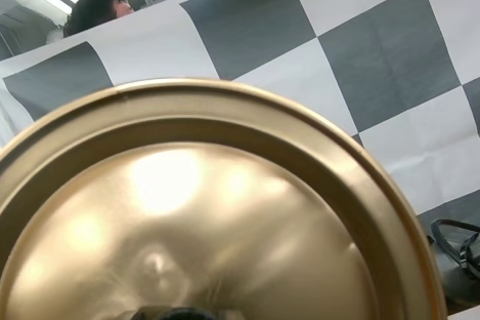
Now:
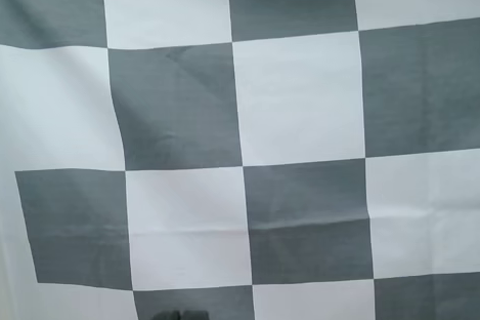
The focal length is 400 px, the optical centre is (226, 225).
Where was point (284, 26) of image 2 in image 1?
[257, 56]
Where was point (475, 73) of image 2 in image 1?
[423, 33]
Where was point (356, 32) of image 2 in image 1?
[316, 38]
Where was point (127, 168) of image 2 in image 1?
hidden
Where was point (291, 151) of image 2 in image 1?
hidden
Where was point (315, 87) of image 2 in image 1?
[299, 94]
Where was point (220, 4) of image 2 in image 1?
[203, 59]
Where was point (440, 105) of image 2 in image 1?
[404, 69]
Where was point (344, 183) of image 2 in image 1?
hidden
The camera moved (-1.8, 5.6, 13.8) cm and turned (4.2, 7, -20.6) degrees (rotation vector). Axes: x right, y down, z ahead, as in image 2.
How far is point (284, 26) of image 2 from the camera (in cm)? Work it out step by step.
Same point in image 1: (257, 56)
Lens distortion: small
With the camera's turn undone = (257, 56) rotated by (-4.2, -7, 20.6) degrees = (259, 103)
Parallax in y = 103 - 26 = 77 px
Pixels from centre = 103 - 225 = -122 px
Depth = (focal length × move down - pixels from centre × move ahead) / parallax = (400 × 5.6 - (-122) × 13.8) / 77 = (2240 - (-1683.6)) / 77 = 3923.6 / 77 = 51.0 cm
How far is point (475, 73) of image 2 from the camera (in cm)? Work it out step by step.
Same point in image 1: (423, 33)
Lens distortion: small
With the camera's turn undone = (423, 33) rotated by (-4.2, -7, 20.6) degrees = (407, 143)
Parallax in y = 143 - 73 = 70 px
Pixels from centre = 143 - 225 = -82 px
Depth = (focal length × move down - pixels from centre × move ahead) / parallax = (400 × 5.6 - (-82) × 13.8) / 70 = (2240 - (-1131.6)) / 70 = 3371.6 / 70 = 48.2 cm
